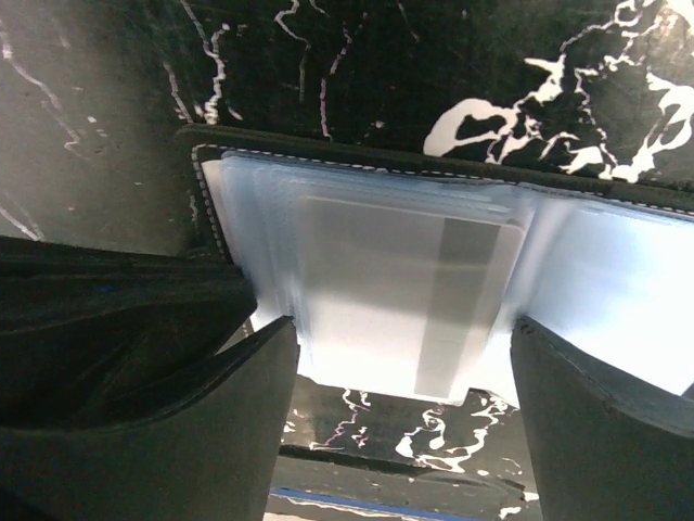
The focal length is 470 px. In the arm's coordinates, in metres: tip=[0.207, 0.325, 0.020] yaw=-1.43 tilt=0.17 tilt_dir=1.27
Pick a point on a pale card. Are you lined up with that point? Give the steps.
Pale card: at (405, 293)
Going straight down, the gripper lands at: (403, 325)
Offset right in the picture ~ 0.000 m
Offset up in the picture ~ 0.017 m
Picture right, in the arm's axes = (cos(yaw), sin(yaw)) = (cos(-1.43), sin(-1.43)) = (0.140, -0.990)
Picture up, in the arm's axes = (-sin(yaw), cos(yaw)) = (0.990, 0.140)
Move = offset right * picture right + offset up * picture up = 0.000 * (0.140, -0.990) + 0.017 * (0.990, 0.140) = (0.017, 0.002) m
Goal = tip + move = (0.207, 0.325) + (0.017, 0.002) = (0.224, 0.327) m
Length of the move = sqrt(0.017**2 + 0.002**2) = 0.017 m
Lined up (within 0.02 m)? 0.017 < 0.02, so yes
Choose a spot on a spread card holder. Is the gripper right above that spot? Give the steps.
Spread card holder: at (665, 271)
Going straight down, the gripper lands at: (403, 325)
Offset right in the picture ~ 0.068 m
Offset up in the picture ~ 0.032 m
Picture right, in the arm's axes = (cos(yaw), sin(yaw)) = (cos(-1.43), sin(-1.43)) = (0.140, -0.990)
Picture up, in the arm's axes = (-sin(yaw), cos(yaw)) = (0.990, 0.140)
Move = offset right * picture right + offset up * picture up = 0.068 * (0.140, -0.990) + 0.032 * (0.990, 0.140) = (0.041, -0.063) m
Goal = tip + move = (0.207, 0.325) + (0.041, -0.063) = (0.248, 0.262) m
Length of the move = sqrt(0.041**2 + (-0.063)**2) = 0.075 m
Lined up (within 0.02 m)? 0.075 >= 0.02, so no
